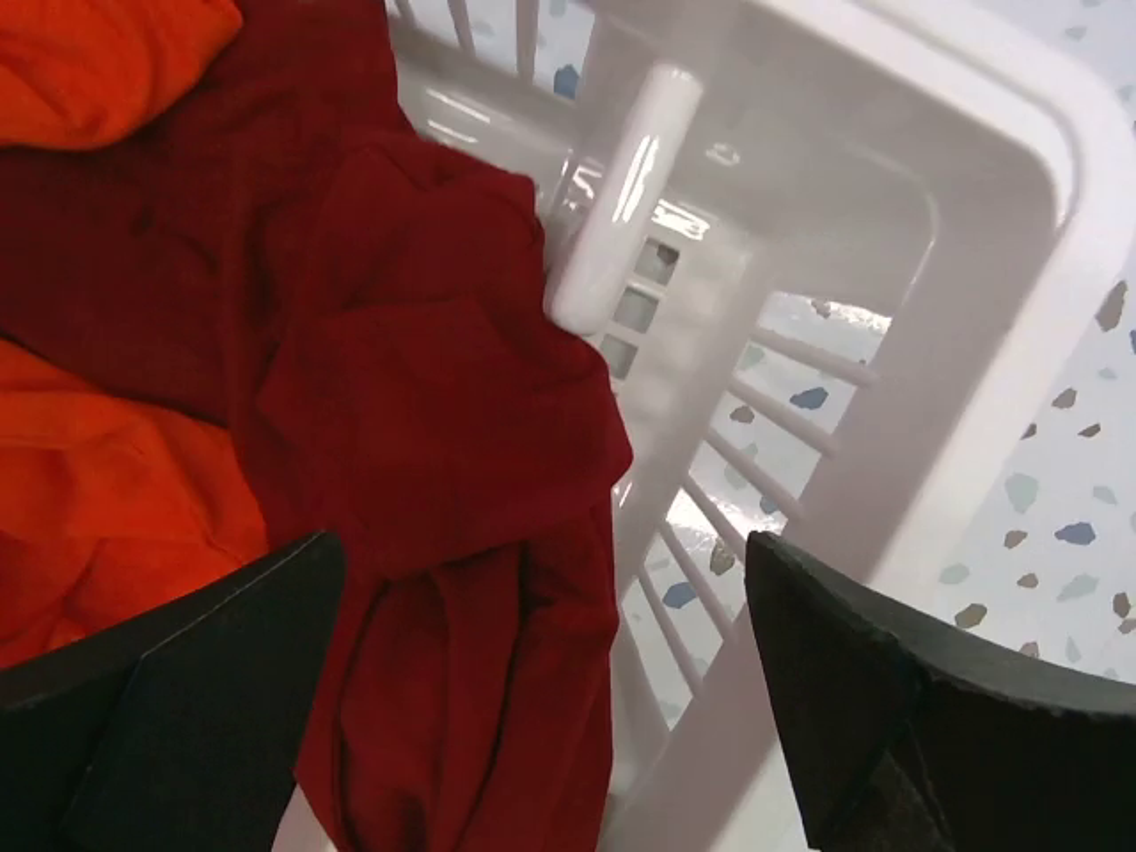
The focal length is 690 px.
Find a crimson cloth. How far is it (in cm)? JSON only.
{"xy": [325, 293], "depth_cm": 19.0}
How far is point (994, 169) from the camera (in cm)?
14.1
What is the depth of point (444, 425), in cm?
19.3
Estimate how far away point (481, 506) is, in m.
0.197
